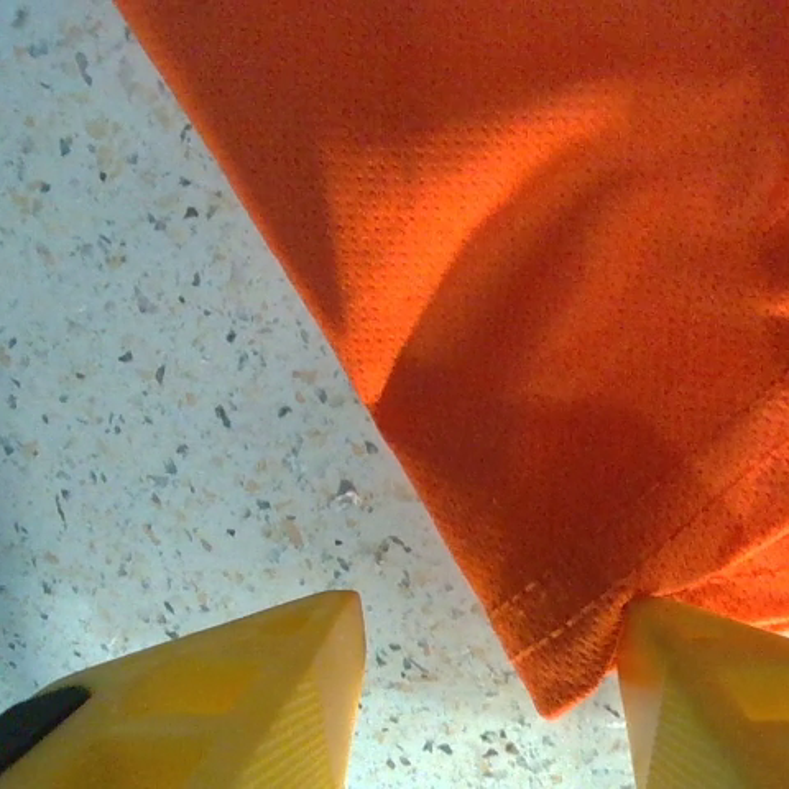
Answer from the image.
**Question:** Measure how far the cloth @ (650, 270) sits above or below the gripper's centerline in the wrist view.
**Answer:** 48 mm up

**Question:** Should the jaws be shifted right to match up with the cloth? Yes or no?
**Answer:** yes

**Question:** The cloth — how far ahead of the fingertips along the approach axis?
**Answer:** 20 mm

